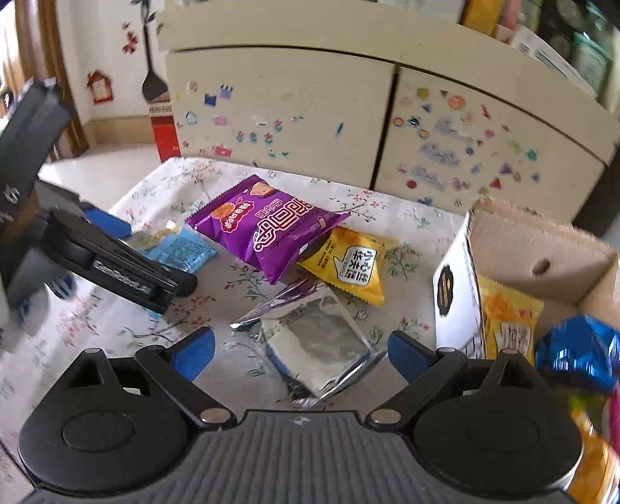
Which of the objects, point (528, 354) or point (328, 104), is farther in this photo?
point (328, 104)

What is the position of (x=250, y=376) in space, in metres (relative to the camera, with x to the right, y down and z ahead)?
(-0.032, 0.072, 0.174)

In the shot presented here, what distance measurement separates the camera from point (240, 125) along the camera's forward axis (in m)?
0.31

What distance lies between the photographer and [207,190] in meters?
0.31

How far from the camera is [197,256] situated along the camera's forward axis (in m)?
0.22

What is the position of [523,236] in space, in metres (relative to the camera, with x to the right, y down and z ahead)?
(0.168, -0.021, 0.171)

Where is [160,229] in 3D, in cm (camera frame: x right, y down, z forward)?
(-13.8, -3.4, 25.7)

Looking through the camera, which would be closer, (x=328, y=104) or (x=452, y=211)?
(x=328, y=104)

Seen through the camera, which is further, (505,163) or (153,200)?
(153,200)

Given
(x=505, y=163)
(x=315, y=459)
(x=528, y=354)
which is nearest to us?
(x=315, y=459)

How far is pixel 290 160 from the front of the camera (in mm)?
324

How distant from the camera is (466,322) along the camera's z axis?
0.15 metres

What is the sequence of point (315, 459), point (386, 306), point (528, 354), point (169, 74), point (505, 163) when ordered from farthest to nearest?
point (169, 74) > point (505, 163) > point (386, 306) > point (528, 354) > point (315, 459)

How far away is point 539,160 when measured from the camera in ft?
0.70

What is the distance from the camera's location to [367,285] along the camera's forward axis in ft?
0.69

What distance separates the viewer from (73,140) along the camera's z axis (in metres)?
0.89

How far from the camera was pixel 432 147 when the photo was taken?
257mm

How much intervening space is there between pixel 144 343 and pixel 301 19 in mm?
307

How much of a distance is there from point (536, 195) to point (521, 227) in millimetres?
140

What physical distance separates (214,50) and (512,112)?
1.022 ft

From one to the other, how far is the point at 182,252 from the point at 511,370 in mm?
229

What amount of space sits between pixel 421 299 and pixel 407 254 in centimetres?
5.0

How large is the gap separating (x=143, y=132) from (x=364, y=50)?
3.438 ft
